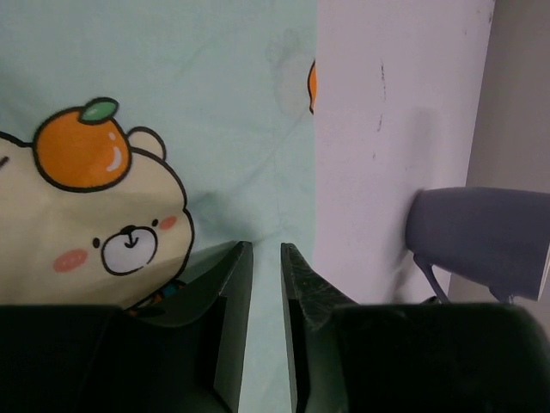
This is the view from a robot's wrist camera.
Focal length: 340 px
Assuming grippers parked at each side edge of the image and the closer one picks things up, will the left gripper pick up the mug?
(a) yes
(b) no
(b)
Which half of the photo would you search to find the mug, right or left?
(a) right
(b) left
(a)
